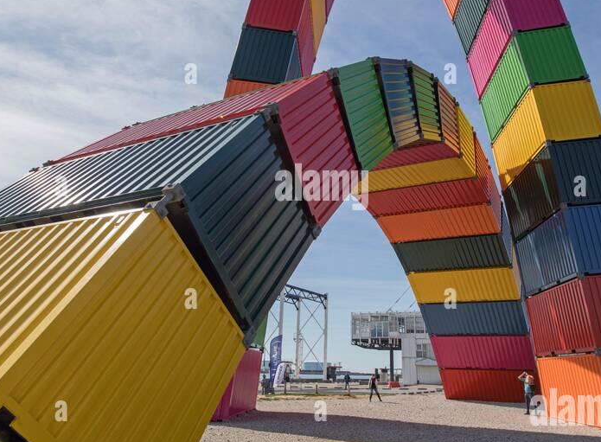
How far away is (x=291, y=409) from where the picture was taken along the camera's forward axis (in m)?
26.2

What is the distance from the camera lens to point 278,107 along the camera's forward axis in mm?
11849

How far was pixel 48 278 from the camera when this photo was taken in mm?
7233

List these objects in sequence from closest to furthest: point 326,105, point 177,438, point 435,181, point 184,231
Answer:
1. point 177,438
2. point 184,231
3. point 326,105
4. point 435,181

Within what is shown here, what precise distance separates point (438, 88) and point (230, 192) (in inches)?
602

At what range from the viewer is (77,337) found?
638cm

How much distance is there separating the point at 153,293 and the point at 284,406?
22.8 meters

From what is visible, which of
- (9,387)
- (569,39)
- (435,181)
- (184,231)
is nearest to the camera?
(9,387)

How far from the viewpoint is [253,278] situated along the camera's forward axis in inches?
393

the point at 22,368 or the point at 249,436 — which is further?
the point at 249,436

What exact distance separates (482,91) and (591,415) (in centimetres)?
1639

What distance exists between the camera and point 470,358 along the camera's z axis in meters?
30.2

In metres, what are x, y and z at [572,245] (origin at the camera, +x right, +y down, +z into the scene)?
(10.36, 0.92, 18.86)

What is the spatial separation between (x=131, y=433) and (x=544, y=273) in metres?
19.6

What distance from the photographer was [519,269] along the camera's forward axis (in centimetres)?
2474

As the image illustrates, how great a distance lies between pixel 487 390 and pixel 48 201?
1078 inches

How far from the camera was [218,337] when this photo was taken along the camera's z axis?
857 cm

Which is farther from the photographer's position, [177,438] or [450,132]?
[450,132]

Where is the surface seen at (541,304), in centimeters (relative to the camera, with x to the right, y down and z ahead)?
(1072, 372, 2198)

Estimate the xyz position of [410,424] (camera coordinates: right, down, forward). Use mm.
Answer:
(4441, 8191, 20129)

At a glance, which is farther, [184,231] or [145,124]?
[145,124]

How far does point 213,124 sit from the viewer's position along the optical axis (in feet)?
39.9

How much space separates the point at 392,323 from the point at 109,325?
241 ft
